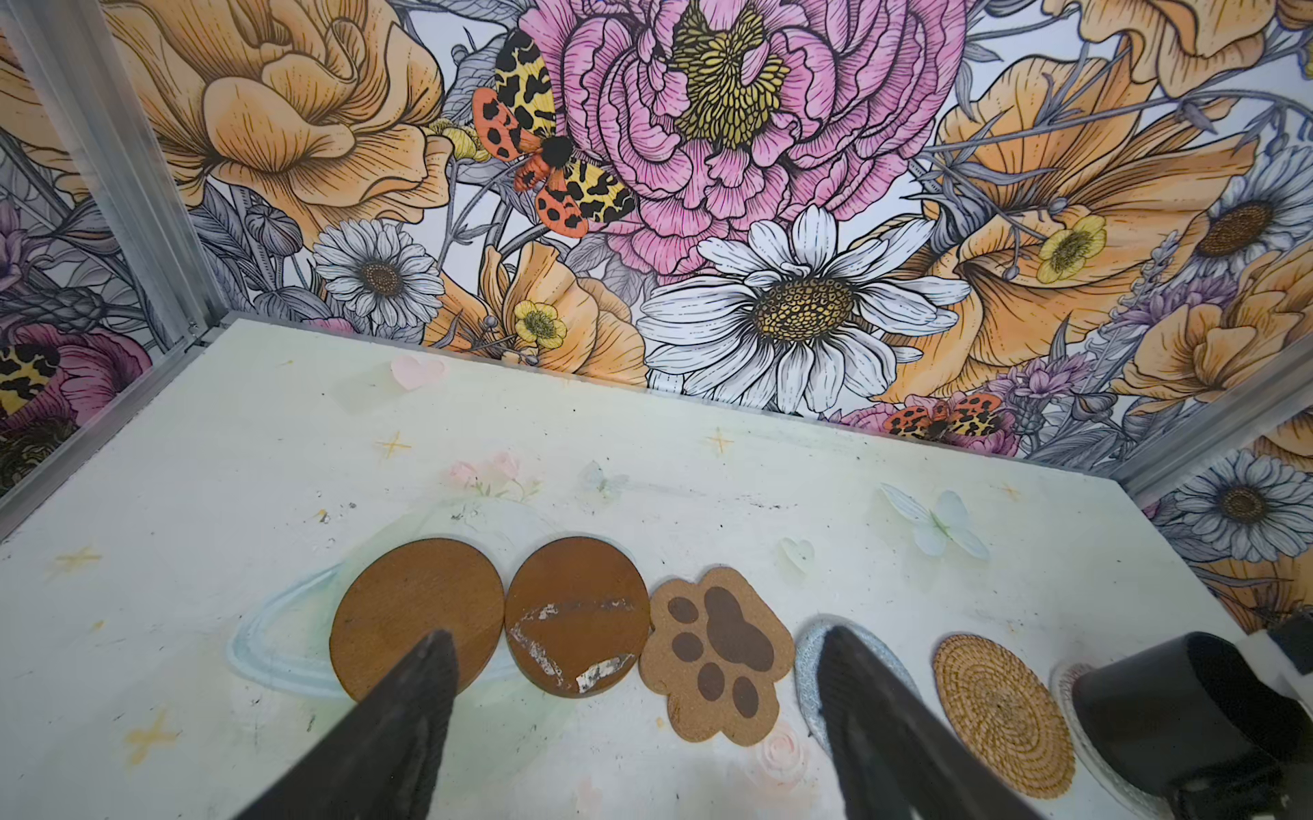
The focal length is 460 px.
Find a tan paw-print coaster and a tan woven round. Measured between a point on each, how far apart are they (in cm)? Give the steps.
Tan paw-print coaster: pixel (718, 653), depth ≈ 35.1 cm
Tan woven round: pixel (1000, 707), depth ≈ 37.3 cm
Difference across the image ≈ 23.8 cm
Depth difference = 37.3 − 35.1 = 2.2 cm
Straight-line distance = √(difference across the image² + depth difference²) = √(23.8² + 2.2²) = 23.9 cm
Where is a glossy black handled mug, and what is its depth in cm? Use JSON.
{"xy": [1183, 721], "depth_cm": 32.2}
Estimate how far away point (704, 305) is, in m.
0.499
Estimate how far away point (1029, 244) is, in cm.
44.7
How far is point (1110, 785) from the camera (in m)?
0.354
